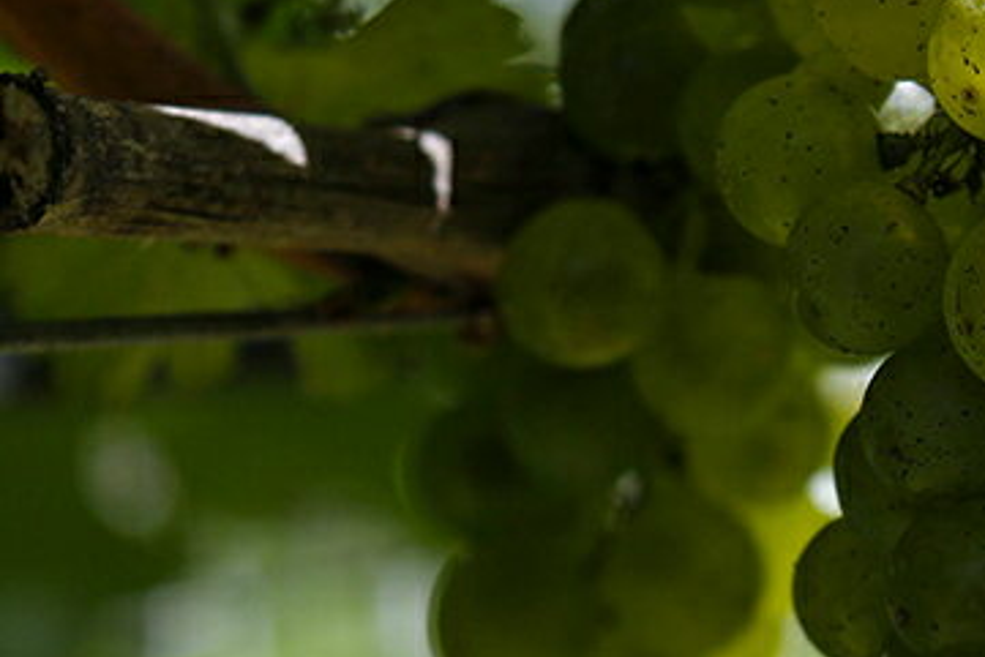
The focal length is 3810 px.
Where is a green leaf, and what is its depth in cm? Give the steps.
Location: (405, 55)
Edges: (260, 91), (522, 25)
Apparent size = √((522 - 260)² + (91 - 25)²) = 270 px
Actual size ≈ 2.5 cm
Depth = focal length × actual size / apparent size = 3810 × 2.5 / 270 = 35.3 cm
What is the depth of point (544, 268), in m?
0.323
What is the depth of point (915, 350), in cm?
28.5
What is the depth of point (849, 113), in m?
0.297
